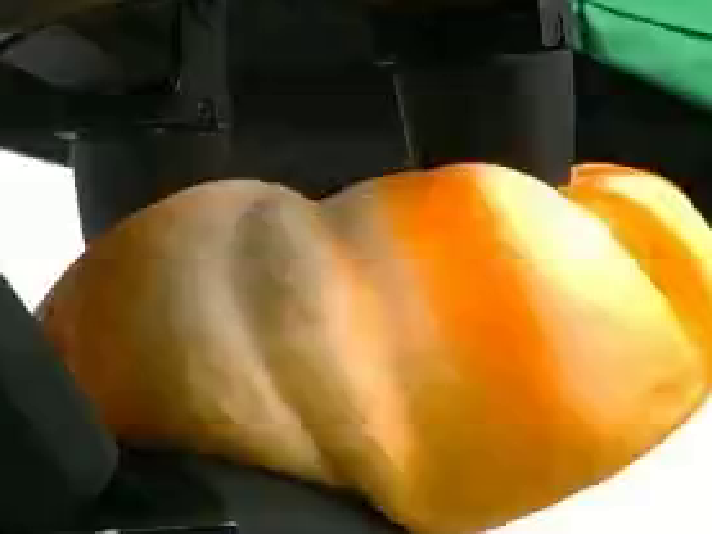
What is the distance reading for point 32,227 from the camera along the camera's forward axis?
405 mm

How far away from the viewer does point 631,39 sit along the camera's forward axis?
0.670 metres

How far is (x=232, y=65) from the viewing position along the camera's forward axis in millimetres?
664

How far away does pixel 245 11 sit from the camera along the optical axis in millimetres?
647

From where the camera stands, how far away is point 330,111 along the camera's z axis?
0.679m

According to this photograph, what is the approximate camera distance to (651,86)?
2.224 feet

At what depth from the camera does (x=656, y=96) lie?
68.0 cm
